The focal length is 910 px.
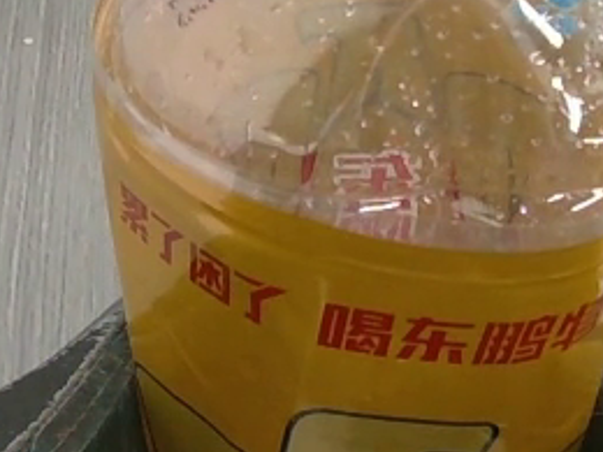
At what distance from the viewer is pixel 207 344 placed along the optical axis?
0.291 ft

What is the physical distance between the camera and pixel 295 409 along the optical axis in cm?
9.0

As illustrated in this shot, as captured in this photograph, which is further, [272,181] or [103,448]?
[103,448]

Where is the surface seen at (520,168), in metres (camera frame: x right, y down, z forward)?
(0.018, -0.005, 0.075)

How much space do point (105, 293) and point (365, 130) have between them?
1.028ft

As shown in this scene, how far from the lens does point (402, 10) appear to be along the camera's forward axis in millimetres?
74

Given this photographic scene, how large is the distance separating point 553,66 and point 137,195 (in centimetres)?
3.8

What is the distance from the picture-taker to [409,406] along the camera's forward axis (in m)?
0.088

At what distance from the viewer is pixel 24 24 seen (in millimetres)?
442

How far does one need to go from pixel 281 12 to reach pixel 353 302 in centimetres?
2.5

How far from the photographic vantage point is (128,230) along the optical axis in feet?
0.287

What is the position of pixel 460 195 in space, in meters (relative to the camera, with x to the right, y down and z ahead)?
(0.013, -0.002, 0.075)

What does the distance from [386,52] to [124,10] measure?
2.6cm

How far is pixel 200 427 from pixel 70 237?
0.988 feet

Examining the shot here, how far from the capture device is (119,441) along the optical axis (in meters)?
0.105

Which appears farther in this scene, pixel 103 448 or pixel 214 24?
pixel 103 448

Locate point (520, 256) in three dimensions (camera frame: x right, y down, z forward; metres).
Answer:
(0.018, 0.003, 0.075)

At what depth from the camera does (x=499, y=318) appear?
0.259ft

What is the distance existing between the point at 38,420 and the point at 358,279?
4.0cm

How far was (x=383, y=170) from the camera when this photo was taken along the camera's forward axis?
0.245 feet
